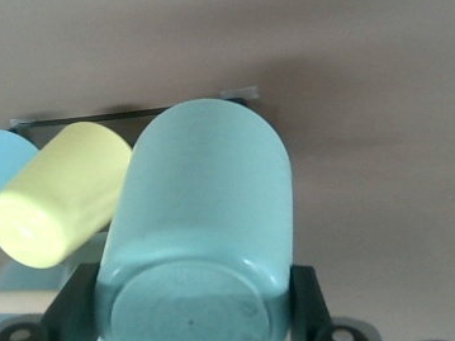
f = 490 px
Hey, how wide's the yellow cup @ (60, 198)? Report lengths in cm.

6.1 cm

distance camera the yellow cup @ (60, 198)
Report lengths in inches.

11.5 in

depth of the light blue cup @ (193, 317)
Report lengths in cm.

13.2 cm

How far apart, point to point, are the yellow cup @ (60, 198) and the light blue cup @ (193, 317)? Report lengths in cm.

18.5 cm

